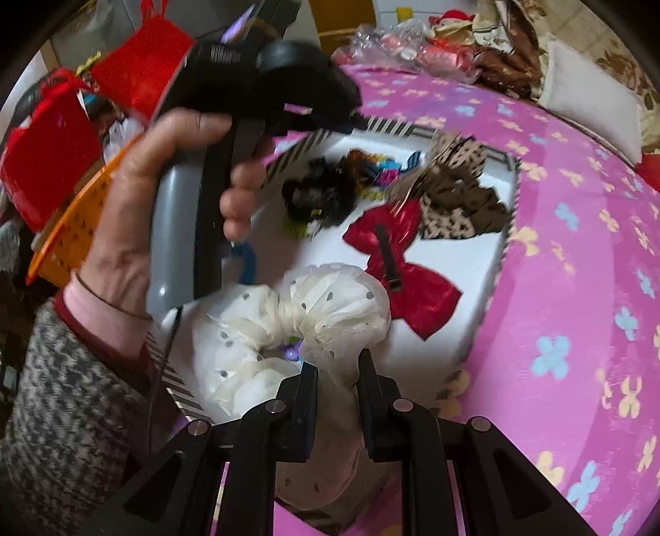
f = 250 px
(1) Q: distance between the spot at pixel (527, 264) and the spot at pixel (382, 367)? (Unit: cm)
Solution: Roughly 14.6 cm.
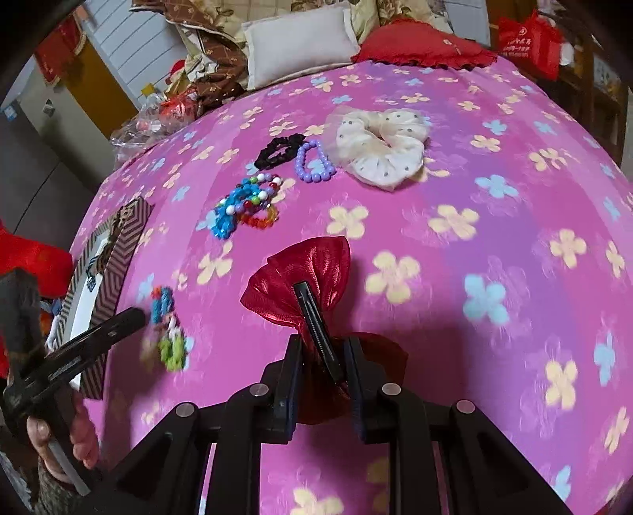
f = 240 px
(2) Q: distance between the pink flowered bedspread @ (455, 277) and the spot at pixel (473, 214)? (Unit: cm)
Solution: Roughly 6.6 cm.
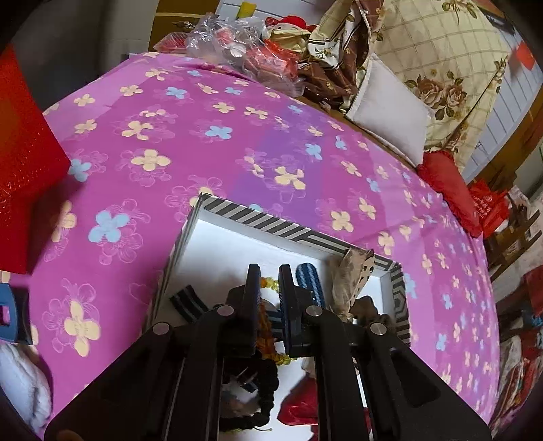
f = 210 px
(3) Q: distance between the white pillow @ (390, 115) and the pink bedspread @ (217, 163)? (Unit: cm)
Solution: Roughly 73.7 cm.
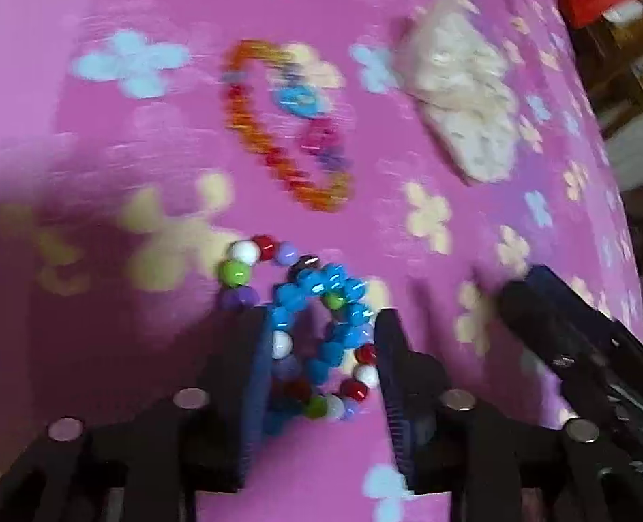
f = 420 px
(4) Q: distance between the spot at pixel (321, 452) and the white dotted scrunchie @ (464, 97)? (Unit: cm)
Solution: Roughly 20.9 cm.
